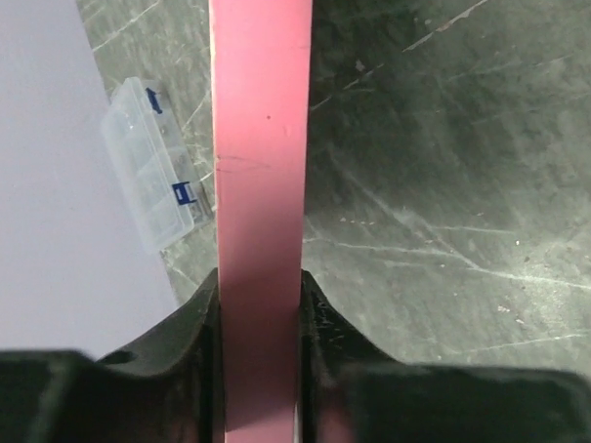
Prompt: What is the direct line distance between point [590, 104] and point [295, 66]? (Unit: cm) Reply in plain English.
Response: Approximately 21.7 cm.

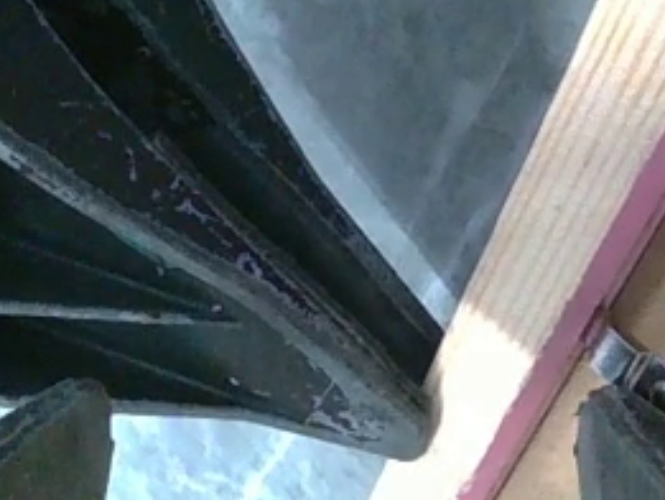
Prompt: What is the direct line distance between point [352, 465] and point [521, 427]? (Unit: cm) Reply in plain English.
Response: Approximately 8.3 cm.

